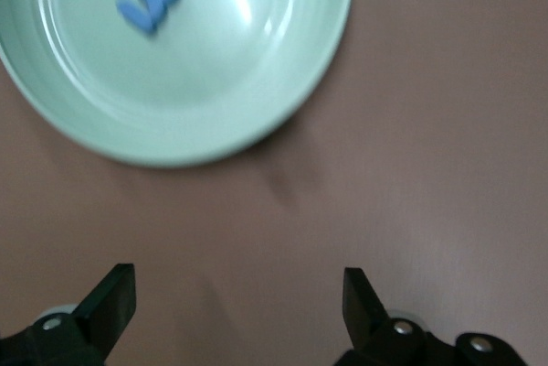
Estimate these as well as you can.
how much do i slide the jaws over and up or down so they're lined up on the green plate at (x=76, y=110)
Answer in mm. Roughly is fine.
96 millimeters left / 82 millimeters up

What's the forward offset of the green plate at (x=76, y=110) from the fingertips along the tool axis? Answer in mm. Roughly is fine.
43 millimeters

